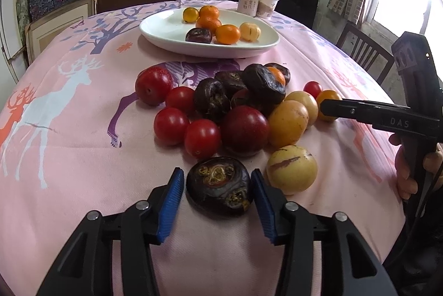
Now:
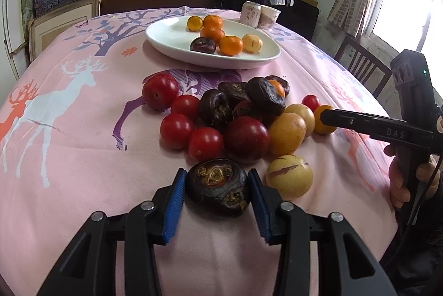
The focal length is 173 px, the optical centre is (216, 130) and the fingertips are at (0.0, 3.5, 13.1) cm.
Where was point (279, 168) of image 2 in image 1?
[280, 161]
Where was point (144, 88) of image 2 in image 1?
[136, 83]
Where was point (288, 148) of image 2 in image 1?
[289, 139]
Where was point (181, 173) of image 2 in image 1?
[177, 173]
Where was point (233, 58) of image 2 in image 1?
[230, 47]
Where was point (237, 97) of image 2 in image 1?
[234, 86]
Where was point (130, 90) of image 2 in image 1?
[125, 86]
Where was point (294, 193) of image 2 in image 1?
[297, 187]
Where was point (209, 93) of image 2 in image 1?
[204, 82]
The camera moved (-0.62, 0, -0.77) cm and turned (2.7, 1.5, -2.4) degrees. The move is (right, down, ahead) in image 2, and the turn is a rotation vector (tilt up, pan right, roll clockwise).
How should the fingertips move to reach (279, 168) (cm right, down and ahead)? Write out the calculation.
In image 1: (280, 161)
Lens distortion: small
Corrected for the turn = (280, 161) rotated by (-2.7, -1.5, 2.4) degrees = (274, 172)
Disparity in x = 274 - 279 = -5 px, too small to triangulate
Depth by eye ≈ 12.5 cm
Right of the camera ≈ 4.8 cm
Down from the camera ≈ 2.9 cm
Offset = (right, down, depth) - fingertips = (4.8, 2.9, 12.5) - (0.0, 3.5, 13.1) = (4.8, -0.6, -0.6) cm
Between the fingers? maybe
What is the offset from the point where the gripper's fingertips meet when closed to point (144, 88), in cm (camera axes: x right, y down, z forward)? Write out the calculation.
In image 1: (136, 83)
Lens distortion: noticeable, but triangulation still works here
Corrected for the turn = (136, 83) rotated by (-2.7, -1.5, 2.4) degrees = (133, 88)
Disparity in x = 133 - 144 = -11 px
Pixels from centre = 133 - 216 = -83 px
Depth = (focal length · move right - pixels from centre · move ahead) / disparity = (173 · (-0.62) - (-83) · (-0.77)) / (-11) = (-107.26 - 63.91) / (-11) = -171.17 / (-11) = 15.6 cm
Right of the camera ≈ -7.1 cm
Down from the camera ≈ -4.2 cm
Offset = (right, down, depth) - fingertips = (-7.1, -4.2, 15.6) - (0.0, 3.5, 13.1) = (-7.1, -7.7, 2.5) cm
Between the fingers? no
